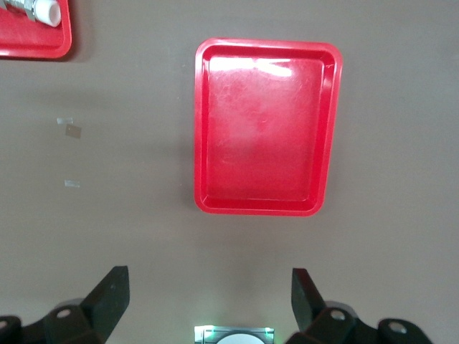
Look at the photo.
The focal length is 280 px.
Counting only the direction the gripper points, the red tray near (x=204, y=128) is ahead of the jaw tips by 0.390 m.
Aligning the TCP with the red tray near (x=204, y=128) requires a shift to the left.
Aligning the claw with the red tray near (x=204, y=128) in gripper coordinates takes 0.037 m to the left and 0.102 m up.
